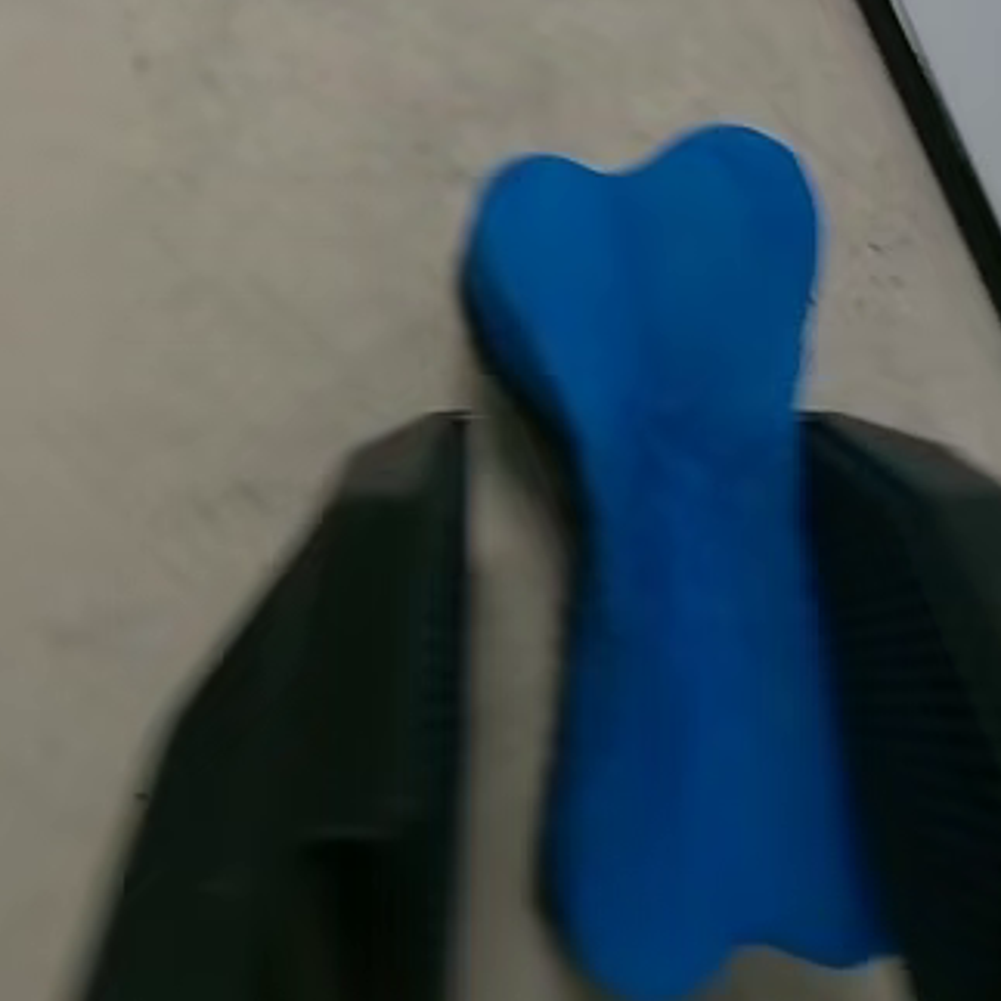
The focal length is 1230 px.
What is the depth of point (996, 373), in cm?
14.6
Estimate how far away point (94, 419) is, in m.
0.10
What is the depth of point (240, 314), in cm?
11.2
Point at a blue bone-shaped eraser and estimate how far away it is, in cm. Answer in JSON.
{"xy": [667, 540], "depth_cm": 9.8}
